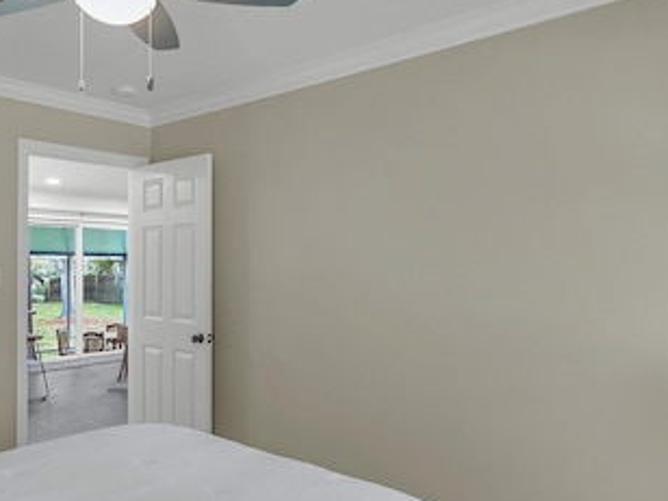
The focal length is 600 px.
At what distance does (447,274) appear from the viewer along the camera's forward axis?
2.70 meters

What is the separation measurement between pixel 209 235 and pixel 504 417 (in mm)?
1917

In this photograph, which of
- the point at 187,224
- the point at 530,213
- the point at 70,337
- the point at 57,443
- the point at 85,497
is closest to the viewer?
the point at 85,497

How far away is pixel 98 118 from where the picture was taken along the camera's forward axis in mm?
3694

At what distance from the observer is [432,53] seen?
9.13 feet

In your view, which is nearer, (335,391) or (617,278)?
(617,278)

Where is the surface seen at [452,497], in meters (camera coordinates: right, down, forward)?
(0.51, 1.11, 2.66)

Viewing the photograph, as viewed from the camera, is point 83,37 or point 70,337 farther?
point 70,337

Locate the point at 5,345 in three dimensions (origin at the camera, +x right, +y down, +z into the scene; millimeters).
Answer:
(-1851, 540, 3176)

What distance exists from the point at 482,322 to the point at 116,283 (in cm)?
795

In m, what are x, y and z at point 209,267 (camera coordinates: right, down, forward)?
(-0.76, 0.11, 3.50)

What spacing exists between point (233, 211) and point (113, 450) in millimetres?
1813

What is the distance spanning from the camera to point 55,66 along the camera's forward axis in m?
3.03

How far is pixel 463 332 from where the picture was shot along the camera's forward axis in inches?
104

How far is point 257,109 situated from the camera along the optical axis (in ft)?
11.3

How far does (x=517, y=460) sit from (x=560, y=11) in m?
1.79

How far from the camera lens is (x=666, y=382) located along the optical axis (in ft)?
7.18

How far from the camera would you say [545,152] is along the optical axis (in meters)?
2.47

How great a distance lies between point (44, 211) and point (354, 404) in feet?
22.5

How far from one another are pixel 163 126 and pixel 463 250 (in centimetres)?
228

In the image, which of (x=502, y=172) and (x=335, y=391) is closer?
(x=502, y=172)

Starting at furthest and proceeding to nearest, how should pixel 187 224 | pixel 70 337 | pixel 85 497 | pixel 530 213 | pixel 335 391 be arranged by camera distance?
pixel 70 337, pixel 187 224, pixel 335 391, pixel 530 213, pixel 85 497

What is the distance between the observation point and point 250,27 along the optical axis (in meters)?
2.65
